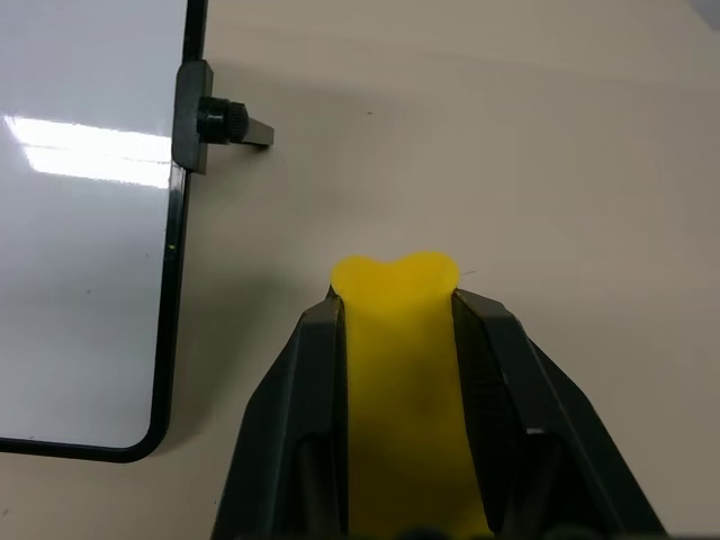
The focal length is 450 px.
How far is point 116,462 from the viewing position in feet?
0.434

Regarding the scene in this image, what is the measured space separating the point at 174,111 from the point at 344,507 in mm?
115

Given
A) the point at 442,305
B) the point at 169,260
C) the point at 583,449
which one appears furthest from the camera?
the point at 169,260

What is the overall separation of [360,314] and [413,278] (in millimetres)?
14

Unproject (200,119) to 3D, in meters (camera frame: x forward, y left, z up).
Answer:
(0.130, 0.045, 0.045)

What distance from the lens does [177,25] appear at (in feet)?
0.441

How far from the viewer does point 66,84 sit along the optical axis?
0.424 ft

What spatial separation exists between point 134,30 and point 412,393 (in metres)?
0.133

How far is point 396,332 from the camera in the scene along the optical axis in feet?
0.311

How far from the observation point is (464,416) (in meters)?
0.086

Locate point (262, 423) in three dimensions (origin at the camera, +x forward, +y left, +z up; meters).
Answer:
(0.064, 0.013, -0.022)

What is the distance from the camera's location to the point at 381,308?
9.7 centimetres

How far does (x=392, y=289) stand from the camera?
0.324 ft

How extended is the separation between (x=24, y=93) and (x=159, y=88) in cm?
3.8

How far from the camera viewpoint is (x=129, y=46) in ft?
0.432

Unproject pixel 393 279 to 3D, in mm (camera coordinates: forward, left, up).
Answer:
(100, -9, -2)

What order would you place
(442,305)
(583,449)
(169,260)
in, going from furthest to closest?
(169,260) > (442,305) > (583,449)

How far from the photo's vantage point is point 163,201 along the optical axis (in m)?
0.135

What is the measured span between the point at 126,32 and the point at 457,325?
13.0 centimetres

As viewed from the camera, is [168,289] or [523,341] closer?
[523,341]

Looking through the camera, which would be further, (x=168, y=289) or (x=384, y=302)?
(x=168, y=289)

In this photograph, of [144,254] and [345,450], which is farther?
[144,254]
